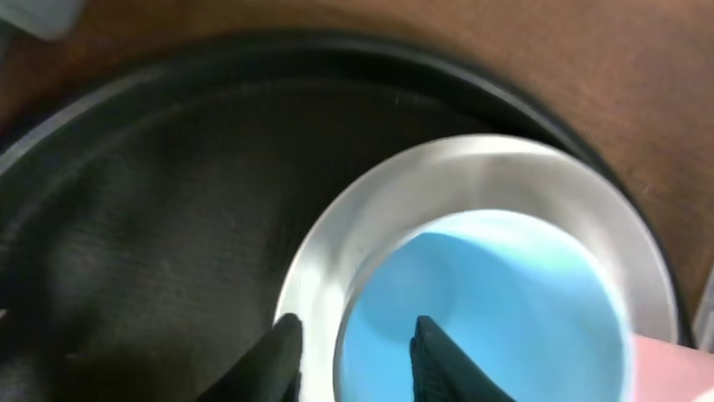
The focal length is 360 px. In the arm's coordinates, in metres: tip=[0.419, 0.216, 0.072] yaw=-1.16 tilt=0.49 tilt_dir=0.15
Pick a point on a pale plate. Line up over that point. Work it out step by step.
Pale plate: at (318, 251)
Going straight down, the gripper lands at: (337, 292)
Error right in the picture ≈ -0.008 m
Error up in the picture ≈ 0.016 m
Picture right, in the arm's axes = (cos(yaw), sin(yaw)) = (cos(-1.16), sin(-1.16)) = (0.399, -0.917)
Picture up, in the arm's axes = (-sin(yaw), cos(yaw)) = (0.917, 0.399)
Move = error right × picture right + error up × picture up = -0.008 × (0.399, -0.917) + 0.016 × (0.917, 0.399) = (0.011, 0.014) m
New position = tip + move = (0.419, 0.216) + (0.011, 0.014) = (0.430, 0.230) m
Length of the move = √(0.011² + 0.014²) = 0.018 m
Lined up before moving (within 0.02 m)? 0.018 < 0.02, so yes
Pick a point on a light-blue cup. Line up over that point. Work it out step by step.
Light-blue cup: at (490, 302)
Going straight down, the gripper lands at: (337, 292)
Error right in the picture ≈ 0.071 m
Error up in the picture ≈ -0.009 m
Picture right, in the arm's axes = (cos(yaw), sin(yaw)) = (cos(-1.16), sin(-1.16)) = (0.399, -0.917)
Picture up, in the arm's axes = (-sin(yaw), cos(yaw)) = (0.917, 0.399)
Move = error right × picture right + error up × picture up = 0.071 × (0.399, -0.917) + (-0.009) × (0.917, 0.399) = (0.020, -0.069) m
New position = tip + move = (0.419, 0.216) + (0.020, -0.069) = (0.439, 0.147) m
Length of the move = √(0.020² + (-0.069)²) = 0.072 m
Lined up before moving (within 0.02 m)? 0.072 ≥ 0.02, so no
